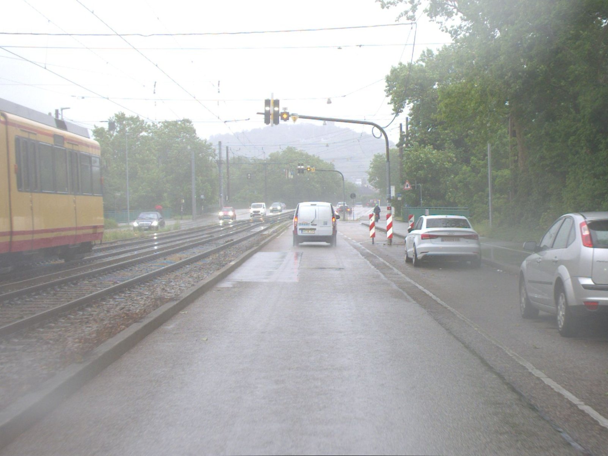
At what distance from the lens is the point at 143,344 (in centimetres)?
1416

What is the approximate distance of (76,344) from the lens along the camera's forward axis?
13937 millimetres

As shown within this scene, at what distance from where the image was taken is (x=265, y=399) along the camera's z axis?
10.4m

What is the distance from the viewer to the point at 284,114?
58651mm

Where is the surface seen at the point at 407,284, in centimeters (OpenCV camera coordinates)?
(210, 112, 2628)

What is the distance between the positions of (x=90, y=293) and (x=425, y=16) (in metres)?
38.2

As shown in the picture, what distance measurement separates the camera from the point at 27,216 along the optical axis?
27.2m

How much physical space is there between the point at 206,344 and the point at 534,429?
610cm

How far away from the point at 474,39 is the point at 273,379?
3601cm

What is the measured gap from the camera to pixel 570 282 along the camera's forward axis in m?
15.7

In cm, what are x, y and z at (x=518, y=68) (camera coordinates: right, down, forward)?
(771, -569, 4664)

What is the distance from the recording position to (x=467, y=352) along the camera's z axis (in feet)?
45.4

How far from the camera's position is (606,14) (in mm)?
40530

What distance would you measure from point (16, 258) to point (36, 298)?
197 inches

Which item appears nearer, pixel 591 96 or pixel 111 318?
pixel 111 318

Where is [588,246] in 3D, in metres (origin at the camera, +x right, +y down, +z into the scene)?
(3.29, 0.21, 15.02)

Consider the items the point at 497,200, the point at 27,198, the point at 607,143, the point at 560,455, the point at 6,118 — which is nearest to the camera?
the point at 560,455

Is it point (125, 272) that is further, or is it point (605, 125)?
point (605, 125)

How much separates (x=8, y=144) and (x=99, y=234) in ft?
32.9

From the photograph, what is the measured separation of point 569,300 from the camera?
15.2 m

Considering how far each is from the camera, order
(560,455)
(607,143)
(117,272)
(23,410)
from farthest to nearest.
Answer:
(607,143), (117,272), (23,410), (560,455)

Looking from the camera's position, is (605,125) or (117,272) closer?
(117,272)

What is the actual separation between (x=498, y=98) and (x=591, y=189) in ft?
38.0
